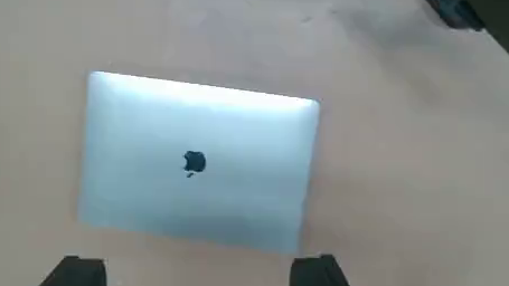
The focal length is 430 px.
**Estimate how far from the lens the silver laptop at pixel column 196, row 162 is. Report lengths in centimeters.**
Along the camera's viewing axis, the silver laptop at pixel column 196, row 162 is 57.6 centimeters out.

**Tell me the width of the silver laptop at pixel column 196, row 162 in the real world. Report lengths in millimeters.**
The silver laptop at pixel column 196, row 162 is approximately 208 millimeters in width.

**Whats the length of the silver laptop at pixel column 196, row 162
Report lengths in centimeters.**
The actual length of the silver laptop at pixel column 196, row 162 is close to 30.7 centimeters.

